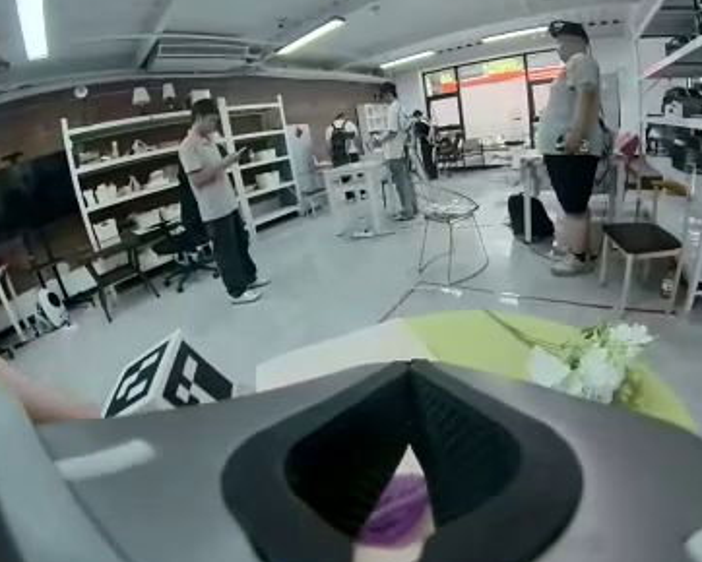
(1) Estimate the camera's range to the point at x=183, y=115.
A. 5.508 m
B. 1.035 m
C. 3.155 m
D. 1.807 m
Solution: C.
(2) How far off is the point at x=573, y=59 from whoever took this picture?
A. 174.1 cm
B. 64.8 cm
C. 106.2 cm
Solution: C.
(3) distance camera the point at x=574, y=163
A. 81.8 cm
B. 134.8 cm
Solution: B.
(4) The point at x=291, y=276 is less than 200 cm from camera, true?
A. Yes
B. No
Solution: B.
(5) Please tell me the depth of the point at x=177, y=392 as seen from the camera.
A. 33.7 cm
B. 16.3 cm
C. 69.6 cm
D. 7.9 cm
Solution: B.
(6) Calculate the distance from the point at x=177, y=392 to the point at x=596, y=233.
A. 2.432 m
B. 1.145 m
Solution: A.
